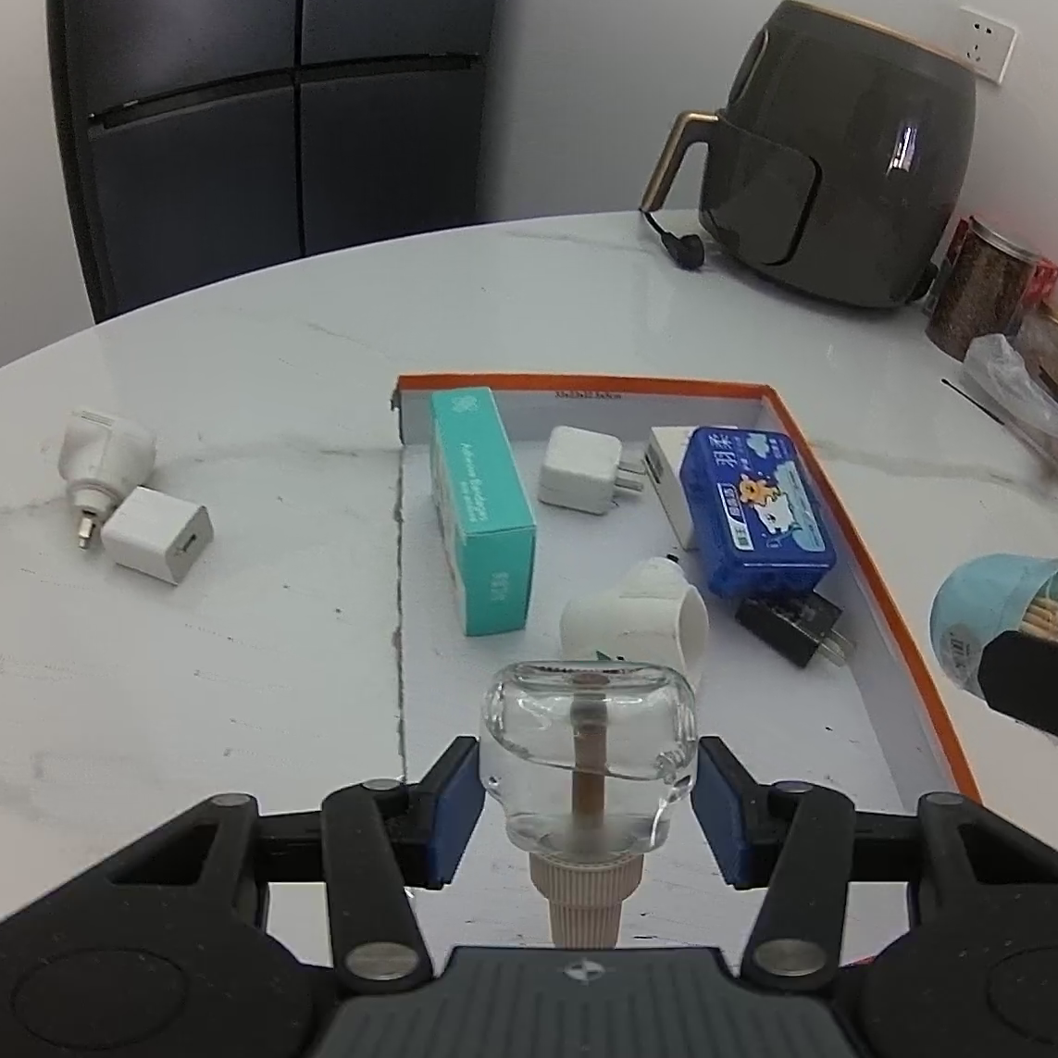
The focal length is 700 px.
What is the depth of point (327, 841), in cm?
8.5
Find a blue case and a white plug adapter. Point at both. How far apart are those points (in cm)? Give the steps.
Blue case: at (759, 530), depth ≈ 31.4 cm
White plug adapter: at (157, 535), depth ≈ 29.9 cm
Difference in the image plane ≈ 29.6 cm
Depth difference = 31.4 - 29.9 = 1.5 cm
Total distance = sqrt(difference in the image plane^2 + depth difference^2) = sqrt(29.6^2 + 1.5^2) = 29.6 cm
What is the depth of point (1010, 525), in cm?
45.2
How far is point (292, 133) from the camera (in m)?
0.991
